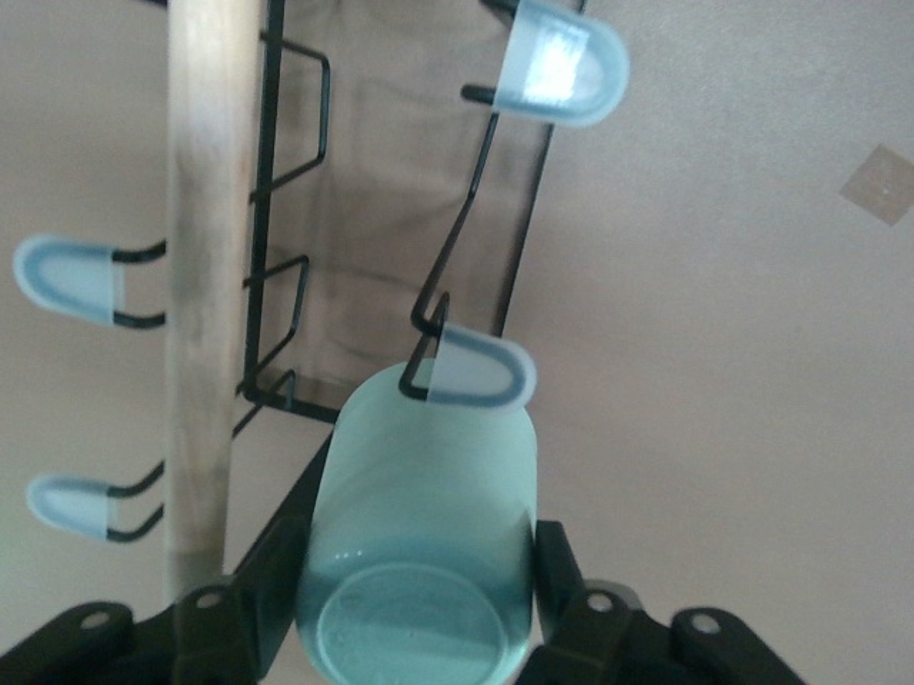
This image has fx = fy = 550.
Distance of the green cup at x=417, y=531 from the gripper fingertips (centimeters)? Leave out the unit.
4.1
